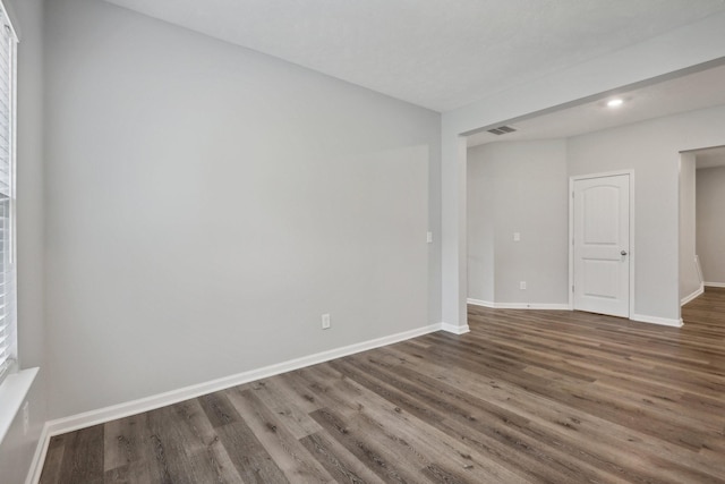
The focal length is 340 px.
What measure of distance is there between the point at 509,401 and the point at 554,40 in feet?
9.03

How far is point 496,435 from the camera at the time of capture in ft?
6.57

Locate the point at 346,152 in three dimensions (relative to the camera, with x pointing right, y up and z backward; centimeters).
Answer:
(-16, 89, -337)

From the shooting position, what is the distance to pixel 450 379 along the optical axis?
2.81 metres

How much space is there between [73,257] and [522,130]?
5.25 metres

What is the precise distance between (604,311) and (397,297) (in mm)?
3360

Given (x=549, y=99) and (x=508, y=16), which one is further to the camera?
(x=549, y=99)

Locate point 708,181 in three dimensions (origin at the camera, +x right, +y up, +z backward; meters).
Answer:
(7.59, 1.32, -7.46)

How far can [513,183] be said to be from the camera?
18.0 feet

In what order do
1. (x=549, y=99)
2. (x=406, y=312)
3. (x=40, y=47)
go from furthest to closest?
1. (x=406, y=312)
2. (x=549, y=99)
3. (x=40, y=47)

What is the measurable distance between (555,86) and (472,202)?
2.80 metres

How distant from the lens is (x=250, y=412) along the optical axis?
2303mm

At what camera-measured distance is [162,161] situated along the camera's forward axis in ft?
7.83

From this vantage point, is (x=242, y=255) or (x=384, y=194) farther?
(x=384, y=194)

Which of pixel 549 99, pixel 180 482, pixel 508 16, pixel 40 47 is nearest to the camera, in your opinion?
pixel 180 482

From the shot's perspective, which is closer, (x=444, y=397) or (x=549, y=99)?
(x=444, y=397)

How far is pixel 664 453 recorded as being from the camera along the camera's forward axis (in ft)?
5.99

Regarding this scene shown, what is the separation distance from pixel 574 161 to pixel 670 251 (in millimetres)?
1740

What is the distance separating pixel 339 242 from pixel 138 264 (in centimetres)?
166

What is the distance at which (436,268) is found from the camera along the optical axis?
4.22 metres

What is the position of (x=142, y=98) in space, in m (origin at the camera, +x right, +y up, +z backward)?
(-1.50, 0.98, -2.32)

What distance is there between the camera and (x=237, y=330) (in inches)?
107

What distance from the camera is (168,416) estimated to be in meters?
2.25
